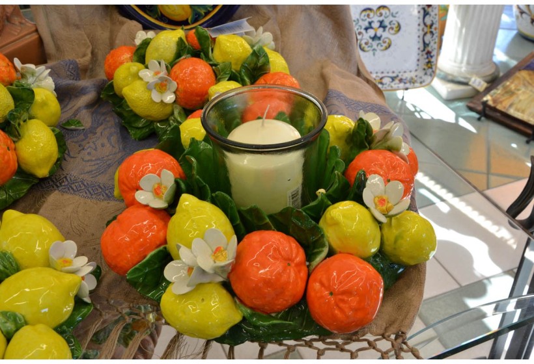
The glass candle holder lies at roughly 0.717m from the camera.
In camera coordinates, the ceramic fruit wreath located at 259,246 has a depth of 0.670m.
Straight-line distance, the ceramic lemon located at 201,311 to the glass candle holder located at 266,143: 0.176m.
